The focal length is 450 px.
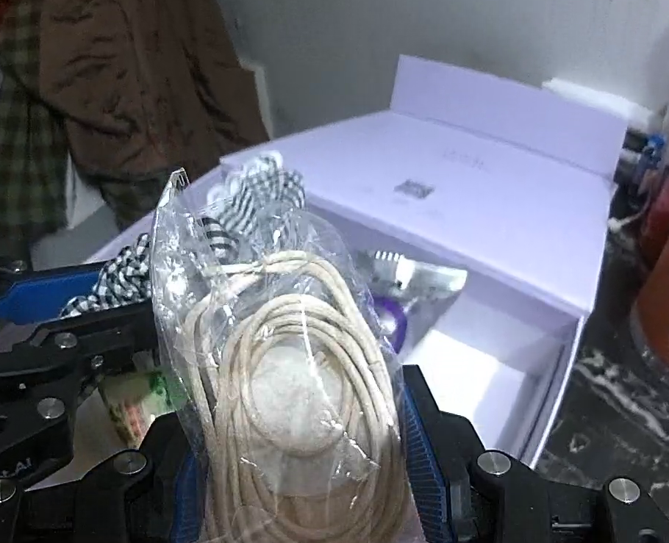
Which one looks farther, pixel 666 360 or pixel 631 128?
pixel 631 128

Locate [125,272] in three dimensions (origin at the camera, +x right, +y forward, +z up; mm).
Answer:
(-72, 144, -1)

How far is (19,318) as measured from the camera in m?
0.13

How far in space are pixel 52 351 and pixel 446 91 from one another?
1.268 feet

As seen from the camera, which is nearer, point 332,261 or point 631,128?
point 332,261

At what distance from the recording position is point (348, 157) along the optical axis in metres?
0.29

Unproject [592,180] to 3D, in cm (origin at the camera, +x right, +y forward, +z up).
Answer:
(21.0, 32.0, 7.2)

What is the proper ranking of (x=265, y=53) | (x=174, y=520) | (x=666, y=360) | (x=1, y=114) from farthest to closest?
(x=265, y=53), (x=1, y=114), (x=666, y=360), (x=174, y=520)

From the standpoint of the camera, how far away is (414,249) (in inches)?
8.24

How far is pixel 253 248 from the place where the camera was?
132 mm

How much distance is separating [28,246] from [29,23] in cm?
37.2

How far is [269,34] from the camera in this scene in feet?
2.31

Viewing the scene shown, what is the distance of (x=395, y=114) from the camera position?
0.41 metres

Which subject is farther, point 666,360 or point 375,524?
point 666,360

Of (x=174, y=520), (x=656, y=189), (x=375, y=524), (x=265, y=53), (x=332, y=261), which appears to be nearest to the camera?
(x=174, y=520)

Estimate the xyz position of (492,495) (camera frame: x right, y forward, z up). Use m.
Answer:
(0.029, 0.072, -0.041)

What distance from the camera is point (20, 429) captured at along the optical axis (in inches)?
3.13

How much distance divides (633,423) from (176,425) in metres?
0.23

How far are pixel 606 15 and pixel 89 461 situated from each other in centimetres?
51.0

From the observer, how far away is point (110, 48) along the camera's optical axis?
0.58m

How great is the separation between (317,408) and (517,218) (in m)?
0.18

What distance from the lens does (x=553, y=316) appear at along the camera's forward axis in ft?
0.60

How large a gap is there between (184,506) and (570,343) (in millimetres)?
162
